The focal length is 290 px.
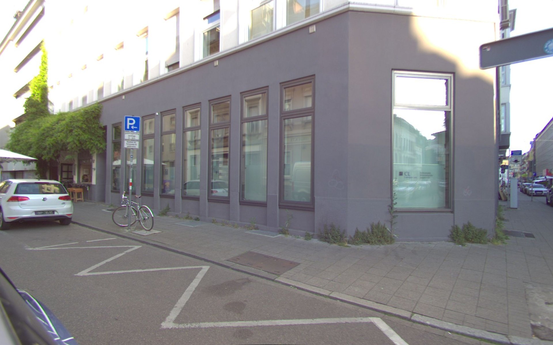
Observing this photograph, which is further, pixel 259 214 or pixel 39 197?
pixel 39 197

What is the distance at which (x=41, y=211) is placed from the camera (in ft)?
27.6

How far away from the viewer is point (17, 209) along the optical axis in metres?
8.10

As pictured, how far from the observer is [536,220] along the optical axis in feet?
33.4

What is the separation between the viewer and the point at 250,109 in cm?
876

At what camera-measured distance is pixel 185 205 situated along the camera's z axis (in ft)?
32.8

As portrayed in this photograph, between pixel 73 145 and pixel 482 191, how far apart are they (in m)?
16.4

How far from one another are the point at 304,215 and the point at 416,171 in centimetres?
284

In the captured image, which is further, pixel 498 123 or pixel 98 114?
pixel 98 114

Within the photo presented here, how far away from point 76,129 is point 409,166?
14664 millimetres

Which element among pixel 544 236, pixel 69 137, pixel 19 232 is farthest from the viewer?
pixel 69 137

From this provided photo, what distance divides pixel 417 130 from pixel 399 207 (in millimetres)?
1963

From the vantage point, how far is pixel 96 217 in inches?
424

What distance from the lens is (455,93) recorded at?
21.6 feet

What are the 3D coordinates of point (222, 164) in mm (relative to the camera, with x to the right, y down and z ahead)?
(-1684, -236, 9816)

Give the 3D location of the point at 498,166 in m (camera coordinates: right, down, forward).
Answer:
(5.26, -0.11, 6.69)

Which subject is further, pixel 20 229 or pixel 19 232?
pixel 20 229

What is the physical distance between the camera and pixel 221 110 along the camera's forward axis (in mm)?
9830

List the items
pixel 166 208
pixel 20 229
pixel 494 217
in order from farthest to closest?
pixel 166 208, pixel 20 229, pixel 494 217

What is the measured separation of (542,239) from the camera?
22.8 feet

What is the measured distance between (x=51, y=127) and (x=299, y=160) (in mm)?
15136

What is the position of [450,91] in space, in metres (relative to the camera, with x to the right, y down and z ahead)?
(4.15, -1.82, 6.70)

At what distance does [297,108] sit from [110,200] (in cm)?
1101
